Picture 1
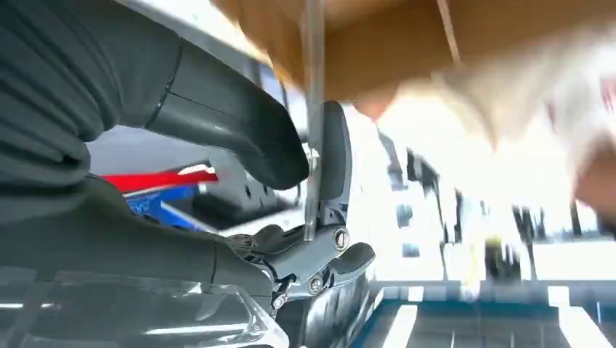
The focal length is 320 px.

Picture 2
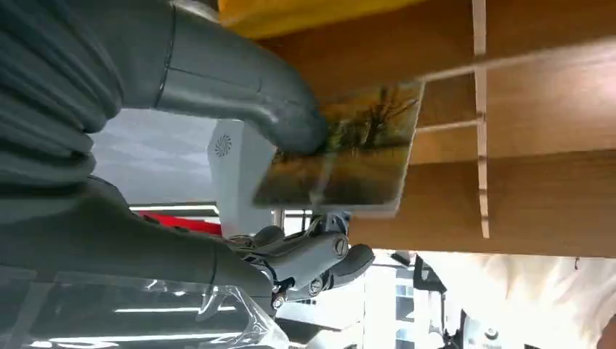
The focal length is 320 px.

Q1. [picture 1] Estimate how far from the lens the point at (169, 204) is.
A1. approximately 115.2 cm

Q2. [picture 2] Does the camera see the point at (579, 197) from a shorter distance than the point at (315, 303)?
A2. yes

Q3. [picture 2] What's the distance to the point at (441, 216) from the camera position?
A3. approximately 21.9 cm

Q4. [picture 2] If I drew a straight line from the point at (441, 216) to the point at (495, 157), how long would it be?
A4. approximately 5.4 cm

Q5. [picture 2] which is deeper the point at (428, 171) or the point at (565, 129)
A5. the point at (428, 171)

